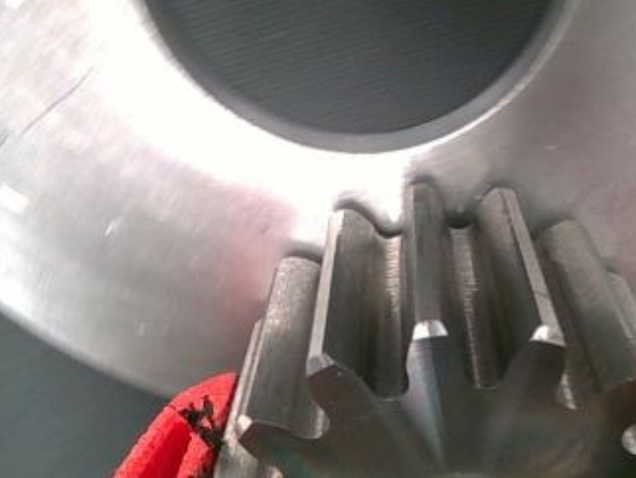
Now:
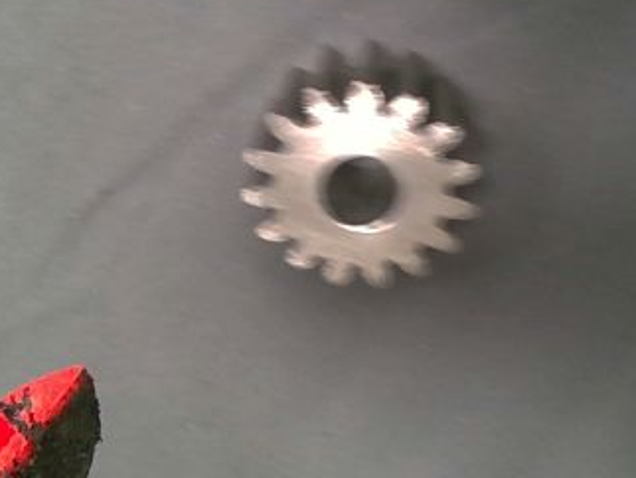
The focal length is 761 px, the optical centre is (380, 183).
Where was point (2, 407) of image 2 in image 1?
on the gripper
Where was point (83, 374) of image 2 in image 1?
on the gripper
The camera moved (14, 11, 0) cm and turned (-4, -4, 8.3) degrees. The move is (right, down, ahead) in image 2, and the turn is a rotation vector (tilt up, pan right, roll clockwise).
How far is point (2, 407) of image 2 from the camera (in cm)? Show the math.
In image 1: it moves with the camera, so can't triangulate
Depth ≈ 8.3 cm
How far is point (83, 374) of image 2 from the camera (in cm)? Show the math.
In image 1: it moves with the camera, so can't triangulate
Depth ≈ 9.2 cm
